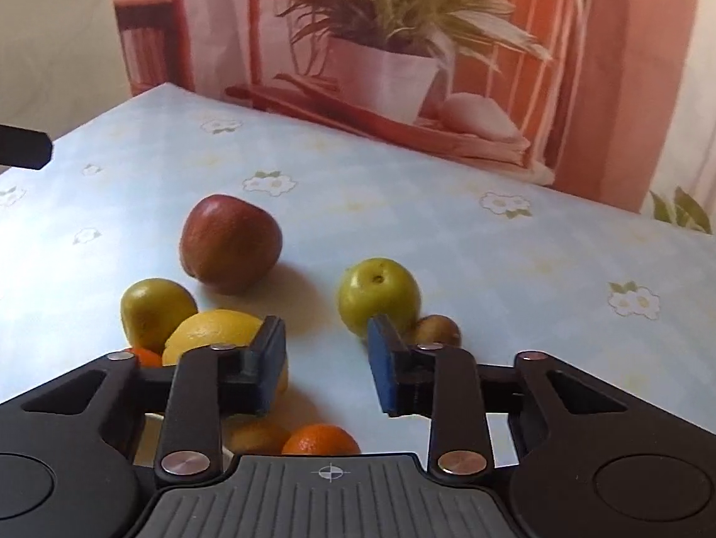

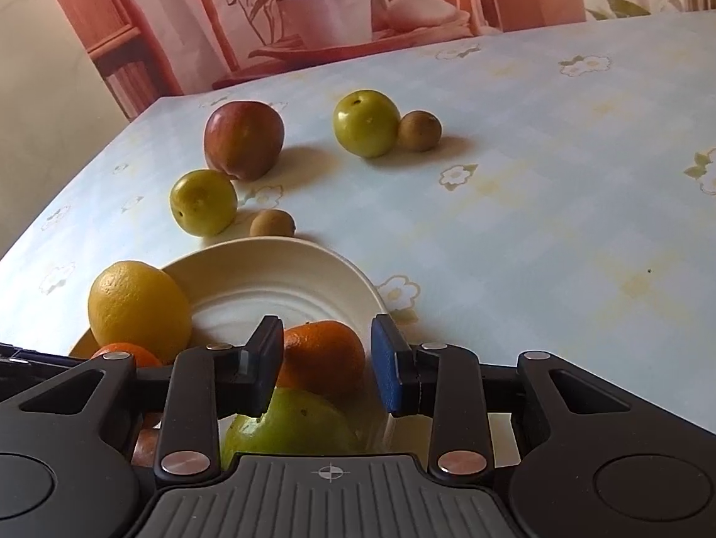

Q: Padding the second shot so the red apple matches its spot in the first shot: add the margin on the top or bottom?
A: top
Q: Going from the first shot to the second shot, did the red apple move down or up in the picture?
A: up
